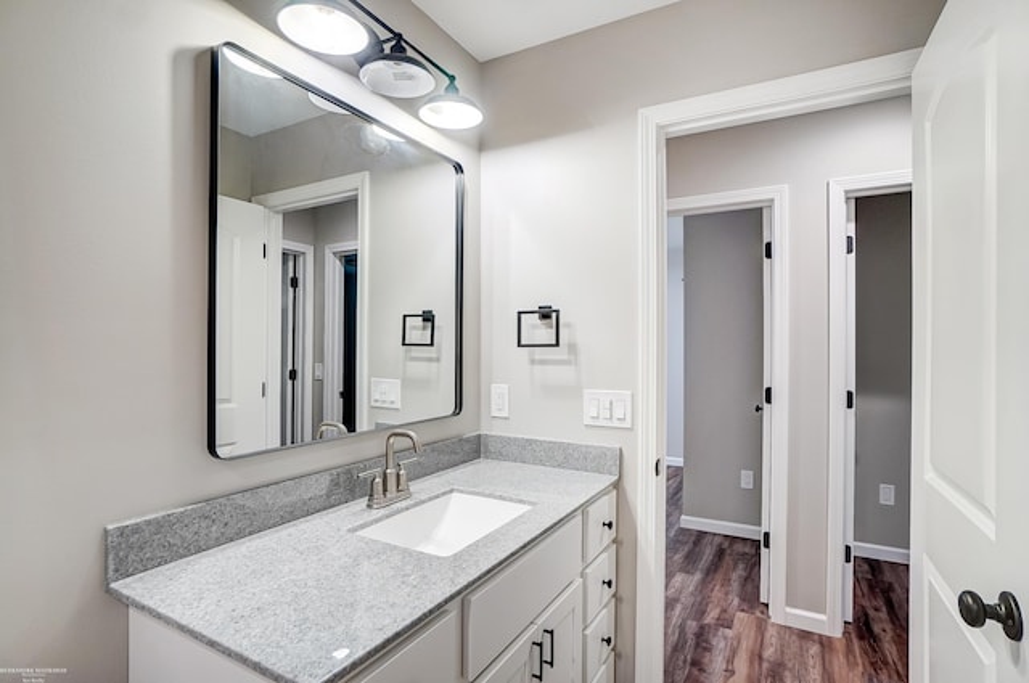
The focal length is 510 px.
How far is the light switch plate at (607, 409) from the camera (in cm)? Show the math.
Edge pixels: (583, 408), (632, 408)
True size ≈ 17.3 cm
Size in the image = 632 - 583 = 49 px
Distance from the camera = focal length × true size / size in the image = 510 × 17.3 / 49 = 180.1 cm
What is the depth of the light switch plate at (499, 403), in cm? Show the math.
Edge pixels: (499, 383), (499, 418)
True size ≈ 13.9 cm
Size in the image = 418 - 383 = 35 px
Distance from the camera = focal length × true size / size in the image = 510 × 13.9 / 35 = 202.5 cm
